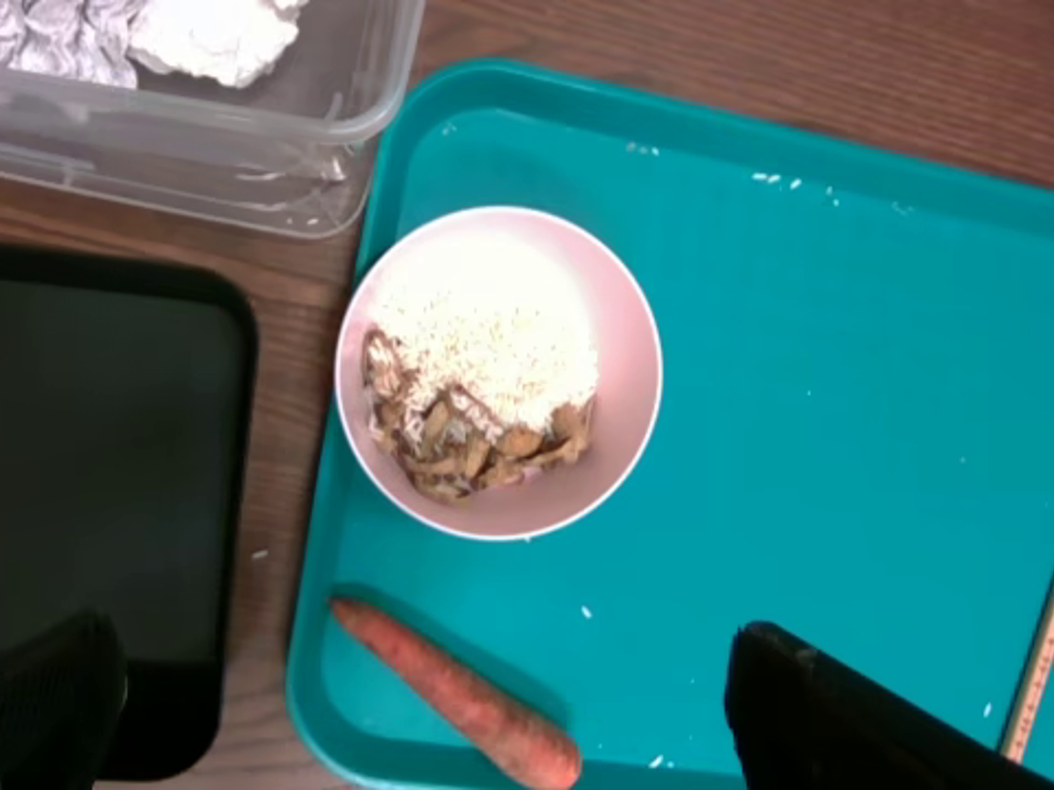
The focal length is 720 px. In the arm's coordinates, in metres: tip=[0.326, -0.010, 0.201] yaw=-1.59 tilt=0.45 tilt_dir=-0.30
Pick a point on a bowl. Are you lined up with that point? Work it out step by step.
Bowl: at (530, 508)
Going straight down, the gripper lands at: (365, 484)
Gap right in the picture: about 0.063 m
Gap up in the picture: about -0.011 m
Picture right, in the arm's axes = (cos(yaw), sin(yaw)) = (cos(-1.59), sin(-1.59)) = (-0.019, -1.000)
Picture up, in the arm's axes = (-sin(yaw), cos(yaw)) = (1.000, -0.019)
Move = gap right * picture right + gap up * picture up = 0.063 * (-0.019, -1.000) + (-0.011) * (1.000, -0.019) = (-0.012, -0.063) m
Goal = tip + move = (0.326, -0.010) + (-0.012, -0.063) = (0.314, -0.073) m
Distance to move = sqrt((-0.012)^2 + (-0.063)^2) = 0.064 m
Lined up (within 0.02 m)? 0.064 >= 0.02, so no
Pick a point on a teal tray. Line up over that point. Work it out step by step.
Teal tray: at (888, 292)
Going straight down, the gripper lands at: (365, 484)
Gap right in the picture: about 0.241 m
Gap up in the picture: about 0.081 m
Picture right, in the arm's axes = (cos(yaw), sin(yaw)) = (cos(-1.59), sin(-1.59)) = (-0.019, -1.000)
Picture up, in the arm's axes = (-sin(yaw), cos(yaw)) = (1.000, -0.019)
Move = gap right * picture right + gap up * picture up = 0.241 * (-0.019, -1.000) + 0.081 * (1.000, -0.019) = (0.076, -0.243) m
Goal = tip + move = (0.326, -0.010) + (0.076, -0.243) = (0.402, -0.253) m
Distance to move = sqrt(0.076^2 + (-0.243)^2) = 0.255 m
Lined up before moving (within 0.02 m)? 0.255 >= 0.02, so no
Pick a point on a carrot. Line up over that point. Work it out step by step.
Carrot: at (510, 734)
Going straight down, the gripper lands at: (365, 484)
Gap right in the picture: about 0.061 m
Gap up in the picture: about -0.105 m
Picture right, in the arm's axes = (cos(yaw), sin(yaw)) = (cos(-1.59), sin(-1.59)) = (-0.019, -1.000)
Picture up, in the arm's axes = (-sin(yaw), cos(yaw)) = (1.000, -0.019)
Move = gap right * picture right + gap up * picture up = 0.061 * (-0.019, -1.000) + (-0.105) * (1.000, -0.019) = (-0.106, -0.059) m
Goal = tip + move = (0.326, -0.010) + (-0.106, -0.059) = (0.220, -0.069) m
Distance to move = sqrt((-0.106)^2 + (-0.059)^2) = 0.121 m
Lined up before moving (within 0.02 m)? 0.121 >= 0.02, so no
